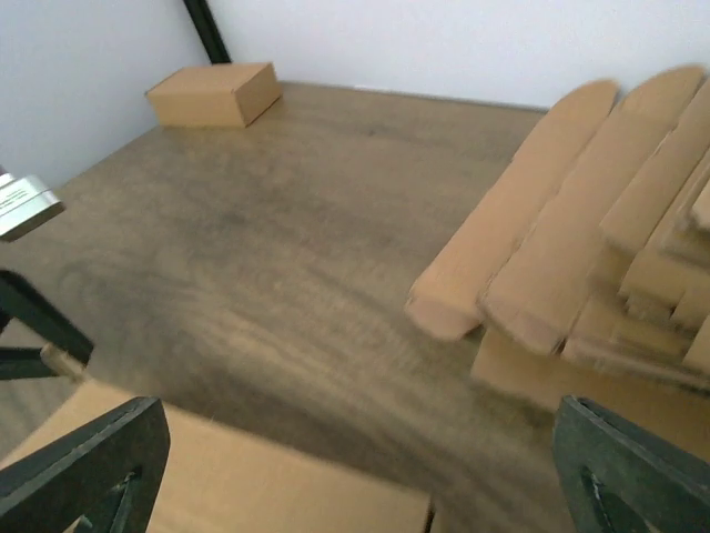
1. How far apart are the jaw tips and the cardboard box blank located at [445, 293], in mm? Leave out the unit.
228
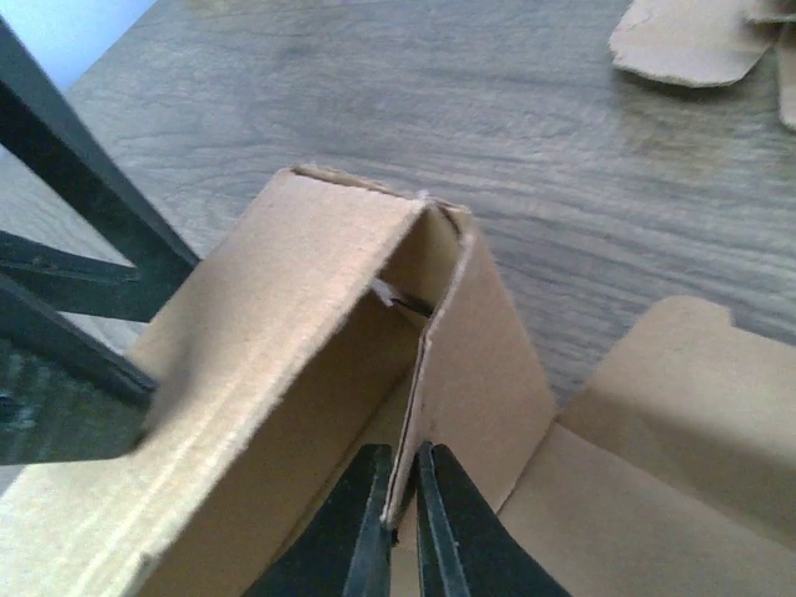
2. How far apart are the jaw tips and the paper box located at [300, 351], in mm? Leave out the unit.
38
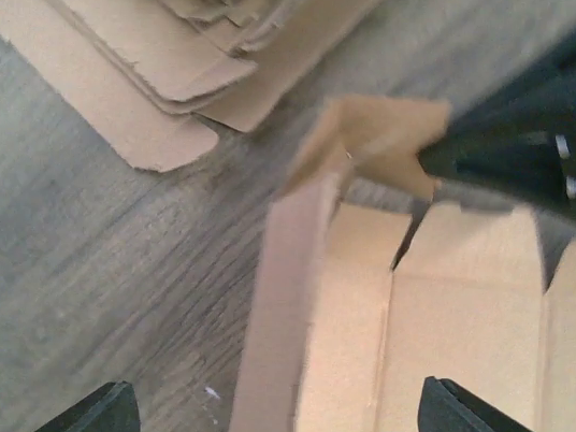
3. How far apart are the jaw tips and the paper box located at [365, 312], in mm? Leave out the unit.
180
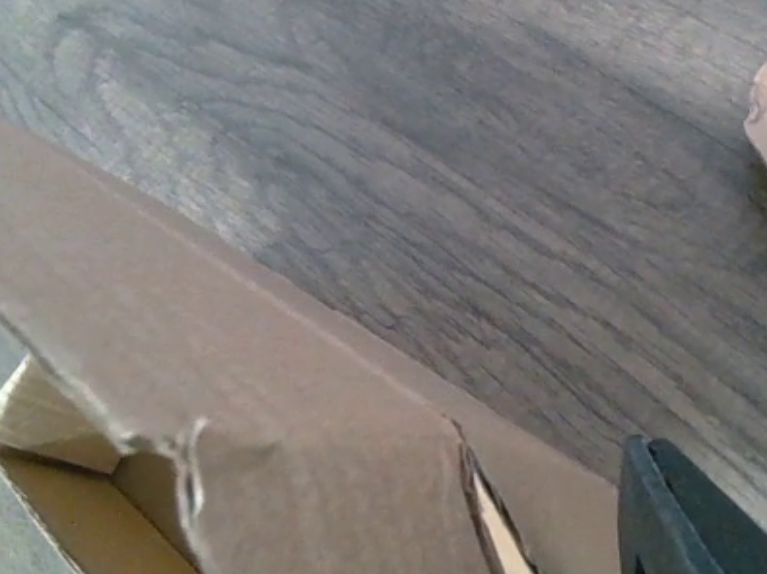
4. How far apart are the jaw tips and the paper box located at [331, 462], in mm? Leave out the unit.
39
